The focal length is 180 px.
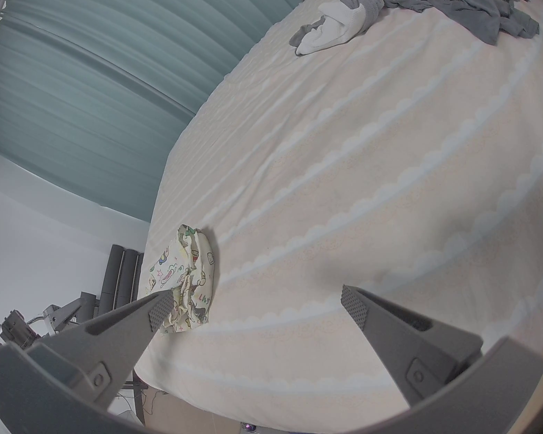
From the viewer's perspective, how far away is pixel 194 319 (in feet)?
0.88

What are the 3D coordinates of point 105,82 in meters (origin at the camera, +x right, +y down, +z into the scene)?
(-1.300, -1.052, 0.811)

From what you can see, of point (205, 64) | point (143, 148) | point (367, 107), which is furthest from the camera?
point (143, 148)

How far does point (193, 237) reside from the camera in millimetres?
323

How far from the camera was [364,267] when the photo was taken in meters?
0.16

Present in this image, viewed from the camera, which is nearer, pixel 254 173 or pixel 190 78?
pixel 254 173

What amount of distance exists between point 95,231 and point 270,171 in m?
2.43

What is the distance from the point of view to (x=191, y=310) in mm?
274

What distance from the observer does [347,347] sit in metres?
0.14

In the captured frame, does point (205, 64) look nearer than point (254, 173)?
No

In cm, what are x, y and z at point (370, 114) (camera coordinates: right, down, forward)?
(13.1, -12.8, 19.4)

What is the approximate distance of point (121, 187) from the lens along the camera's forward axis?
5.349 feet

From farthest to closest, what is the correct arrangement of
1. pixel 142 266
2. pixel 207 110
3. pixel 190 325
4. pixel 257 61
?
pixel 207 110 → pixel 142 266 → pixel 257 61 → pixel 190 325

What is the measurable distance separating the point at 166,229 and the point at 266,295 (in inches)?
21.82

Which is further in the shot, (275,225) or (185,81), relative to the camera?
(185,81)

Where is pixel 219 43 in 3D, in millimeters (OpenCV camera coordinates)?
(-351, -1256, 913)

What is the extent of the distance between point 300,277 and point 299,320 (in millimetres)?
47

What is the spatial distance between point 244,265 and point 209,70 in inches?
58.61

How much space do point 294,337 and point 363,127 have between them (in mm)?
256

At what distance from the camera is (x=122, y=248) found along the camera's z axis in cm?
171.9

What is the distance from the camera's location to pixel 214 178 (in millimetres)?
446

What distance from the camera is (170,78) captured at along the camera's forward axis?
1008mm

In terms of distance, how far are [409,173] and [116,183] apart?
2.38m
